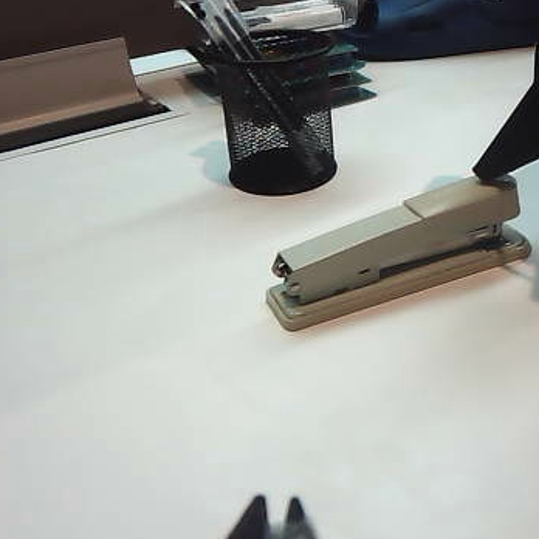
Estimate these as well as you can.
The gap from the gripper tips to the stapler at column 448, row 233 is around 0.313 meters.
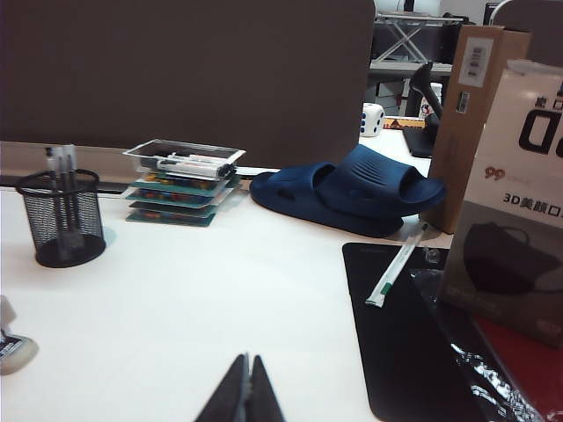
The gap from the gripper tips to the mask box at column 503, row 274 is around 0.380 meters.
